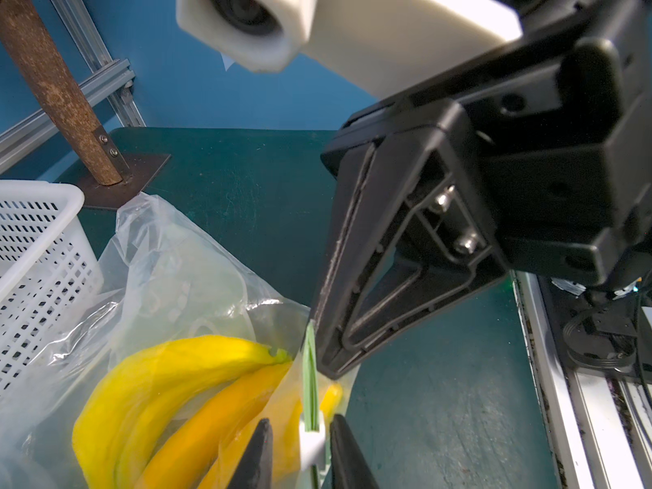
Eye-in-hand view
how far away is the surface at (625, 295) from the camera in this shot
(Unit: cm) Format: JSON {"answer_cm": 26.8}
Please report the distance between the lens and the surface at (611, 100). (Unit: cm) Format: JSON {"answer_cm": 7.2}
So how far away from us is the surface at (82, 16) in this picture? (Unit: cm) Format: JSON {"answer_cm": 44.9}
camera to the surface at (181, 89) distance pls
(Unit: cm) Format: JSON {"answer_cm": 51.2}
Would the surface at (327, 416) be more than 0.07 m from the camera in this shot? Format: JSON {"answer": true}
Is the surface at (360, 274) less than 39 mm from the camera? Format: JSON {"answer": false}
